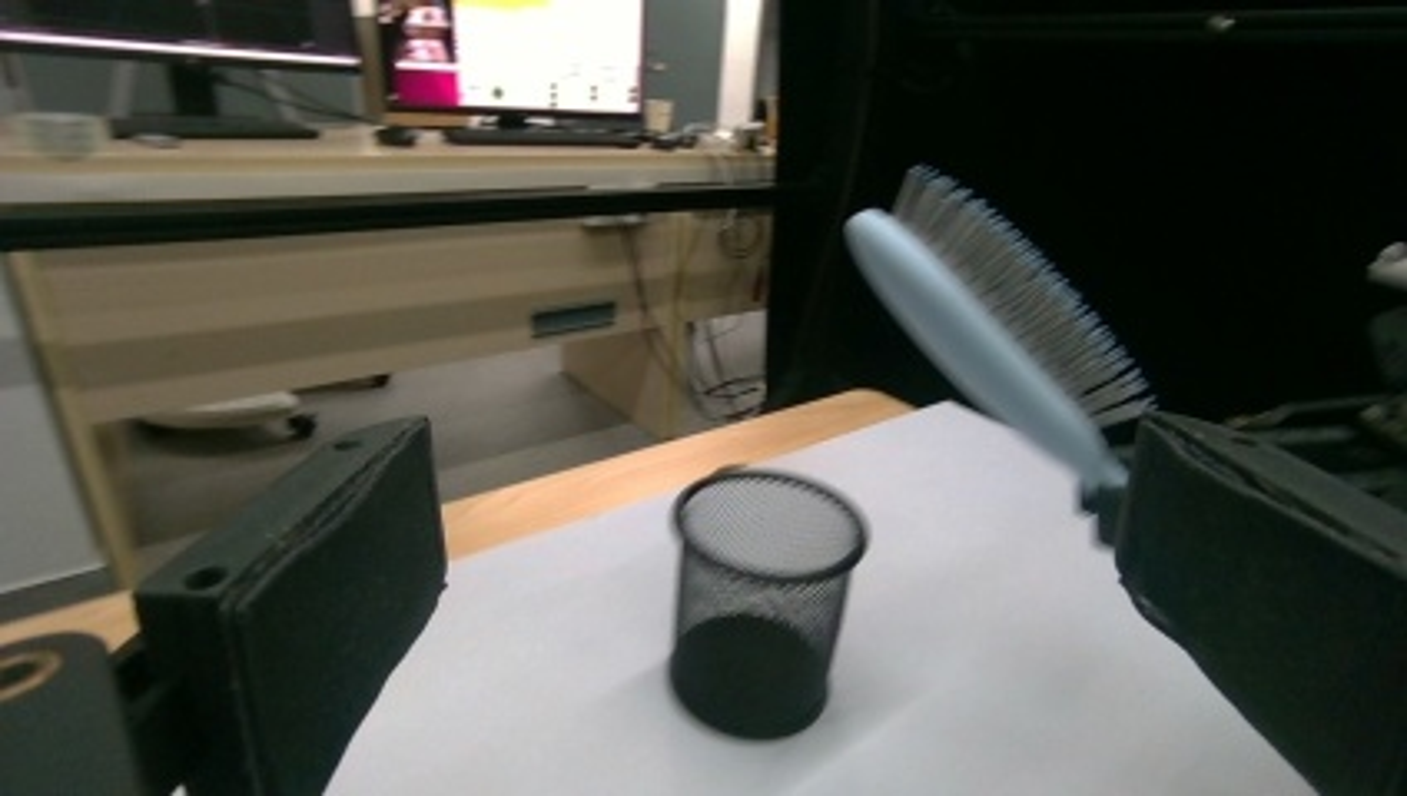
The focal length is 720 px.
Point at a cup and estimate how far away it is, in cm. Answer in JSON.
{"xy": [768, 529], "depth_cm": 36.3}
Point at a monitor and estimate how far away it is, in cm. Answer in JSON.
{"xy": [506, 61], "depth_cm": 162.6}
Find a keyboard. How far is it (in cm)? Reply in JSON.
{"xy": [237, 127], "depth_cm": 136.1}
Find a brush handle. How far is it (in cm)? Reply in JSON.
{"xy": [1063, 422], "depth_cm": 23.4}
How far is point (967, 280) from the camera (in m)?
0.234
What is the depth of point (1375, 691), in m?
0.062
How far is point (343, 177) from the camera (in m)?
1.208
